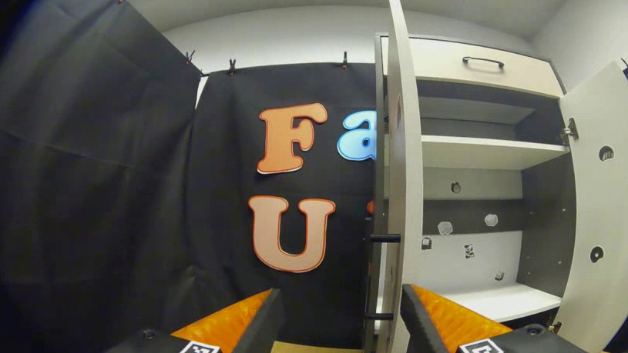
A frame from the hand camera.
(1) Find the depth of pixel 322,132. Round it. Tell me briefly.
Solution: Somewhere near 44 centimeters.
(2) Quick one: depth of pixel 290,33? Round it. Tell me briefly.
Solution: Estimated at 92 centimeters.
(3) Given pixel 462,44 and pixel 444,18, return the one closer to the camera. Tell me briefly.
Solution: pixel 462,44
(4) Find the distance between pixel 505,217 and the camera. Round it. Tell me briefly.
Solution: Roughly 30 centimeters from the viewpoint.
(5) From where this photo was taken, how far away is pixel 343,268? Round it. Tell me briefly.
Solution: About 39 centimeters.
